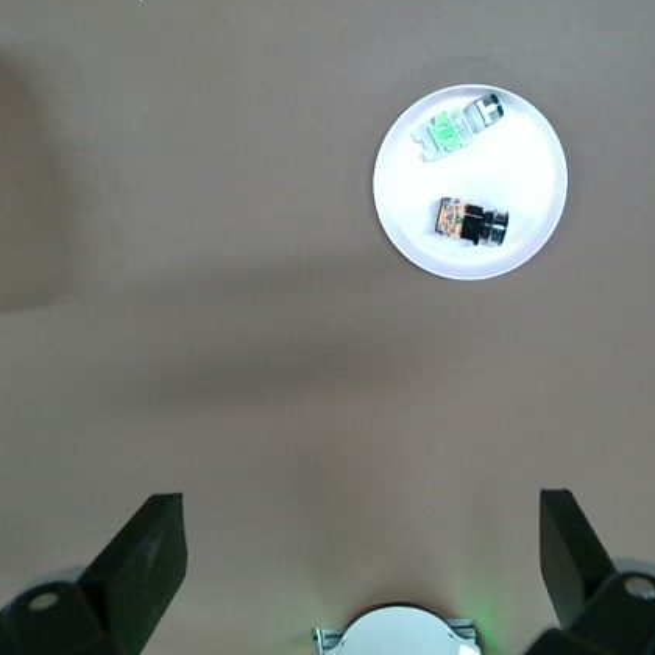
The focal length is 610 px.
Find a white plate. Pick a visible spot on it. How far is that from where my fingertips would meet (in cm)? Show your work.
Where the fingertips would meet: at (361, 502), depth: about 16.4 cm
White plate: at (513, 167), depth: about 58.5 cm
Forward = object depth - fingertip depth = 58.5 - 16.4 = 42.1 cm
Right of the fingertips: about 12.0 cm
Down from the fingertips: about -17.2 cm
Straight-line distance = sqrt(forward^2 + right^2 + down^2) = sqrt(42.1^2 + 12.0^2 + (-17.2)^2) = 47.0 cm
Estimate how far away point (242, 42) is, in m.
0.564
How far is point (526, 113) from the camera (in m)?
0.563
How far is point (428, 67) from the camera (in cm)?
56.7
